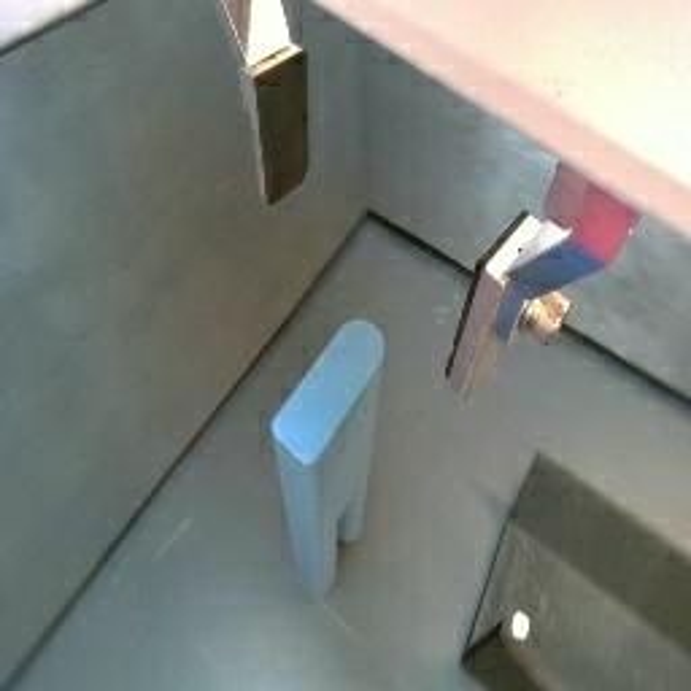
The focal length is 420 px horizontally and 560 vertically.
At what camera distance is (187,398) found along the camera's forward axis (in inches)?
11.97

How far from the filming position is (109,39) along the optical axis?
0.908ft

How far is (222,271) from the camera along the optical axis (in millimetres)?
323

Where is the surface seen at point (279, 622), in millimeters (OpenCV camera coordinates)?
(-36, 126, 259)

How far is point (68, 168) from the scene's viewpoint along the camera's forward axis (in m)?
0.26

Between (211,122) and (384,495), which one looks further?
(211,122)

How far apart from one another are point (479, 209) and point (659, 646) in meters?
0.27

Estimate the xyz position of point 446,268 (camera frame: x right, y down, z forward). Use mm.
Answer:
(103, -56, 398)

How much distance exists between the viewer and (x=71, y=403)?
25.9 cm

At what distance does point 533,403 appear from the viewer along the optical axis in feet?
1.09

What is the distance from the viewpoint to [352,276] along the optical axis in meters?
0.39

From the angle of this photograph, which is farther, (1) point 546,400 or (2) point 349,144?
(2) point 349,144

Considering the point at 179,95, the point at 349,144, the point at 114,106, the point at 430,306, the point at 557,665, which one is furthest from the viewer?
the point at 349,144

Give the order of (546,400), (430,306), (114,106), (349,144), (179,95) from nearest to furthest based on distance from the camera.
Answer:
(114,106) < (179,95) < (546,400) < (430,306) < (349,144)

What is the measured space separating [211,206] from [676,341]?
368mm

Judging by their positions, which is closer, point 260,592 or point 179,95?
point 260,592

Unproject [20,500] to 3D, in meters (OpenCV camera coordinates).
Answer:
(-0.183, 0.066, 0.241)

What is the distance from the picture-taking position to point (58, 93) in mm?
258

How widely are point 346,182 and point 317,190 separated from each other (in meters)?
0.04

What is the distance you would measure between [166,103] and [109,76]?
36mm

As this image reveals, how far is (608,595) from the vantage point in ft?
0.85

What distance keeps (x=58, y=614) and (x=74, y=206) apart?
0.613ft

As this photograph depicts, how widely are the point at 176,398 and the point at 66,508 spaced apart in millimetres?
83
